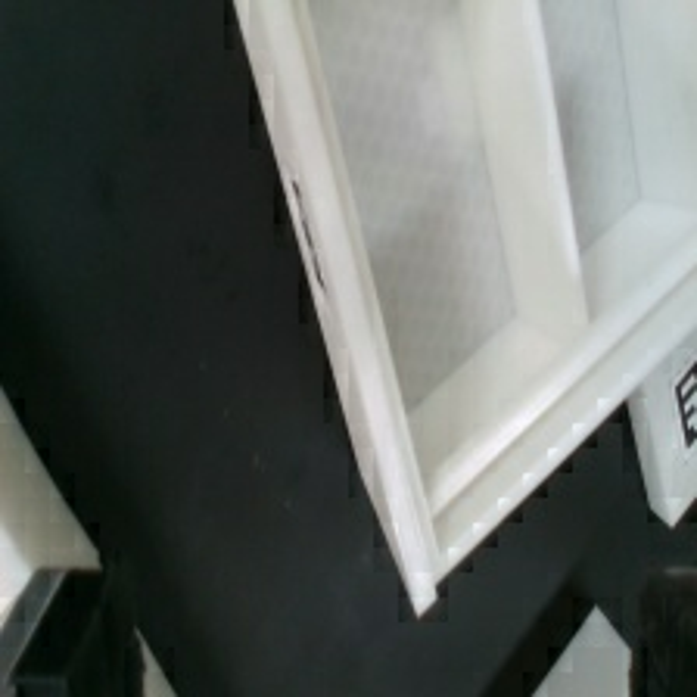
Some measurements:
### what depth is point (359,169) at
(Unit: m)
about 0.172m

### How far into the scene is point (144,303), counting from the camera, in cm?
about 16.2cm

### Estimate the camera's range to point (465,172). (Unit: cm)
about 18.2cm

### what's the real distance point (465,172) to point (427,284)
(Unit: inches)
about 1.1in

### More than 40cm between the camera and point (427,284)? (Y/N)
N

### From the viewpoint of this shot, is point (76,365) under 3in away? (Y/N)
N

